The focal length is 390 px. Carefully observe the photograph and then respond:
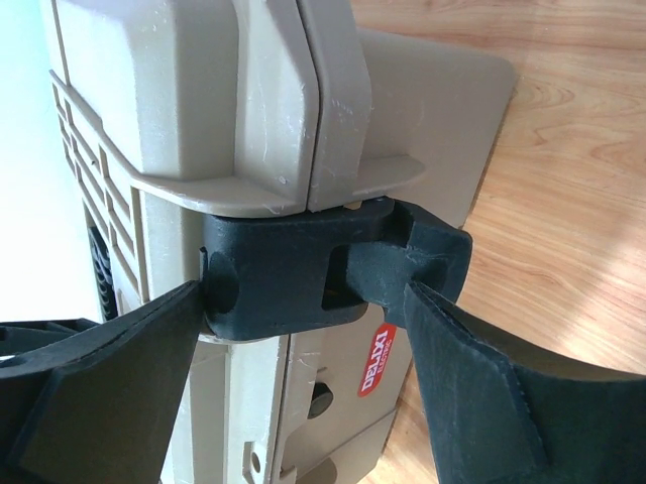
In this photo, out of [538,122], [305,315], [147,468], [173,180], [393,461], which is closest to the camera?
[147,468]

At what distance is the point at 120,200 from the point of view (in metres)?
0.17

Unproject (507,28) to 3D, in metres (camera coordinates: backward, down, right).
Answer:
(-0.232, -0.126, 0.112)

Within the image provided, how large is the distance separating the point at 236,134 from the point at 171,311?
63mm

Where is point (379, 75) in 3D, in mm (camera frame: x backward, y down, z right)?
(-160, -67, 24)

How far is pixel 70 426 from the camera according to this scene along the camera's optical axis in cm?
7.2

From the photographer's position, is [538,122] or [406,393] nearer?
[538,122]

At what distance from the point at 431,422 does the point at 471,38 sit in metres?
0.24

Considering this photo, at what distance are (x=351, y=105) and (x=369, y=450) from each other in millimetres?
352

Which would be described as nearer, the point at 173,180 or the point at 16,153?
the point at 173,180

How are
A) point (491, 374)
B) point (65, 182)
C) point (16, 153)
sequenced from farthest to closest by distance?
point (65, 182) → point (16, 153) → point (491, 374)

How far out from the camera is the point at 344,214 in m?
0.14

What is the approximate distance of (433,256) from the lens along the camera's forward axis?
0.482ft

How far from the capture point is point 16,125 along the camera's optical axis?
646 millimetres

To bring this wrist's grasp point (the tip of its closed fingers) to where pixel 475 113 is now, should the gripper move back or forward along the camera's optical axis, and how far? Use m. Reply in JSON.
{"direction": "forward", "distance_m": 0.068}

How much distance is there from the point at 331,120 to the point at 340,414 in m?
0.23

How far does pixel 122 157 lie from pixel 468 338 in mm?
136

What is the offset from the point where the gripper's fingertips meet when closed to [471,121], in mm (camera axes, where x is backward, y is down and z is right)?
(-68, -85, 91)

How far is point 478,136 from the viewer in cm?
23.1

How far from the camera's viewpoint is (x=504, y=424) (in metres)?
0.07

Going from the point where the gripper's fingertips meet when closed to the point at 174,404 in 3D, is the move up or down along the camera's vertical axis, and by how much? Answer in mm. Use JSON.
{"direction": "down", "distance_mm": 32}

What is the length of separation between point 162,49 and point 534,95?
0.21 m

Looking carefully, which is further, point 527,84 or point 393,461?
point 393,461

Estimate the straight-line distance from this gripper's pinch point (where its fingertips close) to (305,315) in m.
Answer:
0.01

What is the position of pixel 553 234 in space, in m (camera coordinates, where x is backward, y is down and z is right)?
(-0.236, -0.003, 0.142)

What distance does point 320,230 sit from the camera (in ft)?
0.45

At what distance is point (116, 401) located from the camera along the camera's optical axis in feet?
0.29
